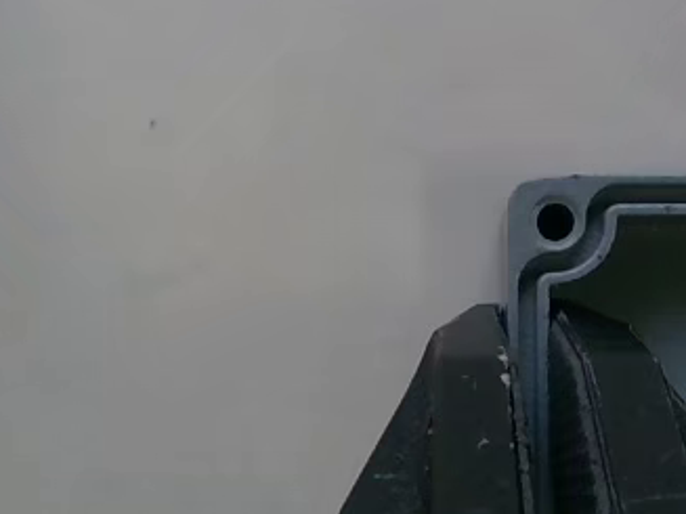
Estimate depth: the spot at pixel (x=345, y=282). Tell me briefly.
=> Close to 10.7 cm.
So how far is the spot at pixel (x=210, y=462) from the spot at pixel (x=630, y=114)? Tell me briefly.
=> Approximately 7.0 cm.
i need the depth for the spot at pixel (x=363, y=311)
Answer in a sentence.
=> It's roughly 10.6 cm from the lens.
